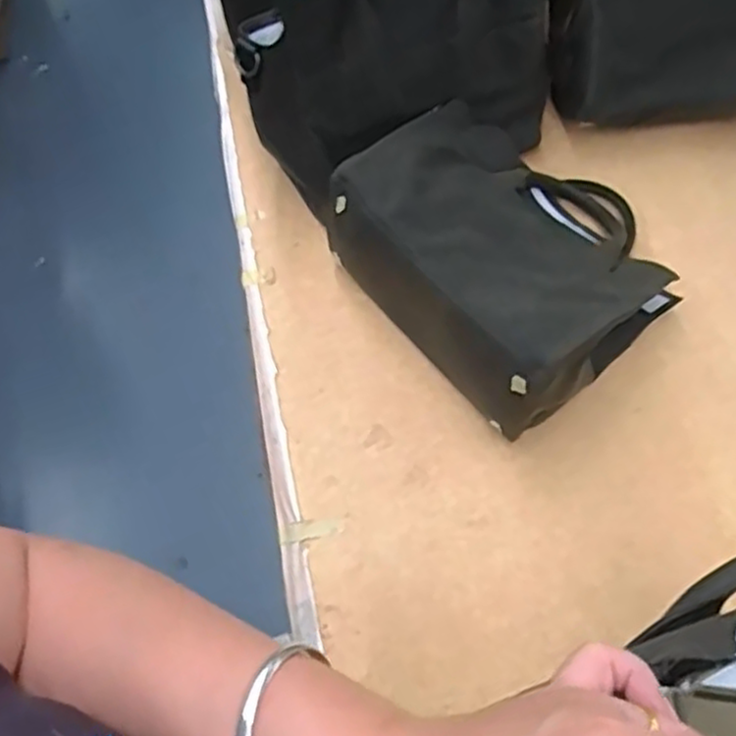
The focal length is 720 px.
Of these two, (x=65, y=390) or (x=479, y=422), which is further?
(x=65, y=390)

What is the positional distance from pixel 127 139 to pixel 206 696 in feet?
4.956

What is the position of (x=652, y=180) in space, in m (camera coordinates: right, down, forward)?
(0.276, -0.183, 0.702)

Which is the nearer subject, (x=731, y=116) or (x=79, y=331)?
(x=731, y=116)

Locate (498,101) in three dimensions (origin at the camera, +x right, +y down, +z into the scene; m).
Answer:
(0.120, -0.247, 0.669)

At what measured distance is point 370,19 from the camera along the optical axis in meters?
0.582

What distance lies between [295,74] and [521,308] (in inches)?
10.49

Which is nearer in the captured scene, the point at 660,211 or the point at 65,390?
the point at 660,211

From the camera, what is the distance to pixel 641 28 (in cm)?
66.1

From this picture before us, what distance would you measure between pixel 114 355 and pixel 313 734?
1.542 metres

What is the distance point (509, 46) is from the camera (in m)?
0.635

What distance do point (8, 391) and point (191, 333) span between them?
42.4 centimetres

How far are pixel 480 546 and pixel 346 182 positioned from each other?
296 millimetres

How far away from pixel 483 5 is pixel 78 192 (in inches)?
47.58

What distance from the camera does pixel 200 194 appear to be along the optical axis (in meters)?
1.603

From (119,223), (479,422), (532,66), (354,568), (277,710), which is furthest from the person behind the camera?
(119,223)

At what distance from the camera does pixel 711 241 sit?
688 mm

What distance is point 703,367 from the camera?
62.3 cm

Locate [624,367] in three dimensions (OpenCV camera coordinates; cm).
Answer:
(21.7, 0.0, 61.2)

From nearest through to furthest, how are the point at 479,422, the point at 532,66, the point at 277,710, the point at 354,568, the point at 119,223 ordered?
the point at 277,710
the point at 354,568
the point at 479,422
the point at 532,66
the point at 119,223

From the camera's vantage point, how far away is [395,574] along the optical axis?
0.538 metres

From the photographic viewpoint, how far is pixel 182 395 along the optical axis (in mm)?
1704

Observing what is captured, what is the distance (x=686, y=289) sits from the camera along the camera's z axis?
0.654m
